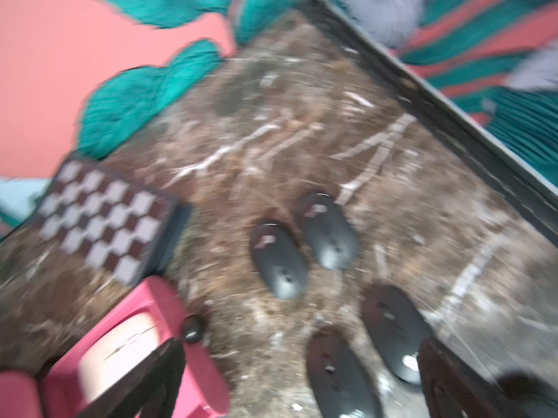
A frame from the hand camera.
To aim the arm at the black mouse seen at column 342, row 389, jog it 4.1 cm right and 15.5 cm down.
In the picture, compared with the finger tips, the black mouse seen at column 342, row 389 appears lower.
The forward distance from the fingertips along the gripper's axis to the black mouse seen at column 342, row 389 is 7.1 cm.
